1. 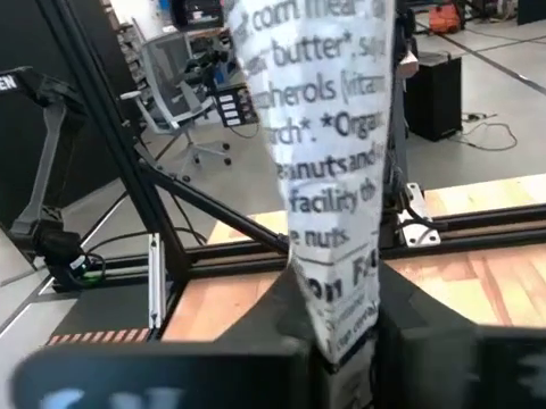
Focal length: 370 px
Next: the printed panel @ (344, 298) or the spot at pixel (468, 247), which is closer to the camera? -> the printed panel @ (344, 298)
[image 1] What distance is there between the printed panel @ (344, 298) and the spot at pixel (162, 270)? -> 618 mm
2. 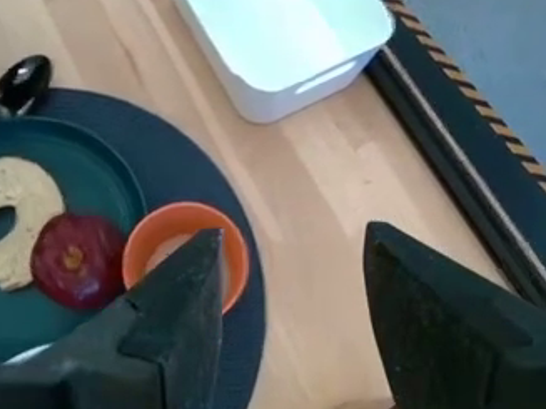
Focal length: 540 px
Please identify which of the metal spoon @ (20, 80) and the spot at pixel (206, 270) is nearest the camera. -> the spot at pixel (206, 270)
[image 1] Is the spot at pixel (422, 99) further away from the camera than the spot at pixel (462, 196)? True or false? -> true
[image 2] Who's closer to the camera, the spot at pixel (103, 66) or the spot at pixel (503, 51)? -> the spot at pixel (103, 66)
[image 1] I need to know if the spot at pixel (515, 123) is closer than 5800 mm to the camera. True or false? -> true
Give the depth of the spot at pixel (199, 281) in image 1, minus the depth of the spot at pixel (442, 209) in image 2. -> 183 mm
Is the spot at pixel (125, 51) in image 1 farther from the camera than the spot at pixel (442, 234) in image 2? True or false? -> true
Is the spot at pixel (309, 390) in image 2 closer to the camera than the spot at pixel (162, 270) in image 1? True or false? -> true
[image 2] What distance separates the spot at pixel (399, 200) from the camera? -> 488 mm
